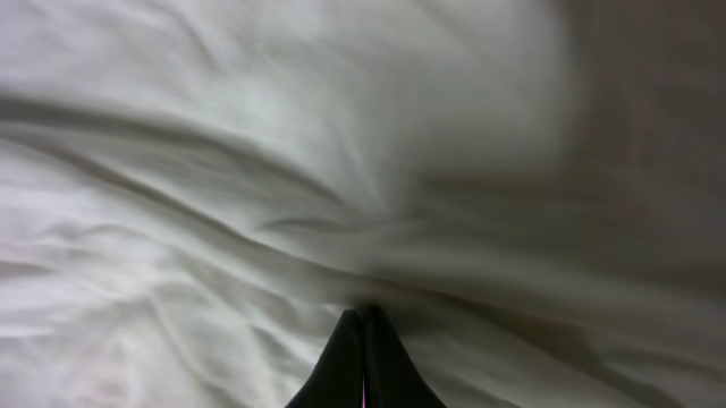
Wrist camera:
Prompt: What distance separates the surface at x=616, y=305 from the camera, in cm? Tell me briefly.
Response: About 9.0 centimeters.

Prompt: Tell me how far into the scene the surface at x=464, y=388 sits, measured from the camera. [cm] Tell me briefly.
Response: Close to 9.8 centimeters.

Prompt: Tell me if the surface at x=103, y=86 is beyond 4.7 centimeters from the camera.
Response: Yes.

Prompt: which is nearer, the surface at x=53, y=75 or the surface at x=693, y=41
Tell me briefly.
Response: Looks like the surface at x=693, y=41.

